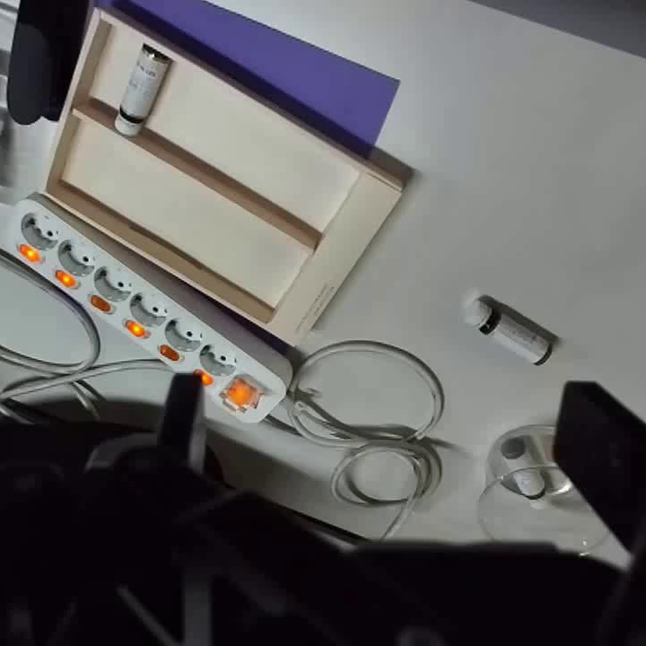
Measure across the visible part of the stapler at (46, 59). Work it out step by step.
Real size ≈ 5.2 cm
Opposite edges: (11, 51), (75, 66)
Size in the image = sqrt((75 - 11)^2 + (66 - 51)^2) = 66 px
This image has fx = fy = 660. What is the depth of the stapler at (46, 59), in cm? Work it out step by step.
Distance = focal length * real size / size in the image = 660 * 5.2 / 66 = 52.0 cm
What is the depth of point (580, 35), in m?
0.47
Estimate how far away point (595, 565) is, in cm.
9.4
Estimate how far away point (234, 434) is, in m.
0.75
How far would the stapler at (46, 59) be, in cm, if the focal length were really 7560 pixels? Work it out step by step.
Distance = focal length * real size / size in the image = 7560 * 5.2 / 66 = 595.6 cm
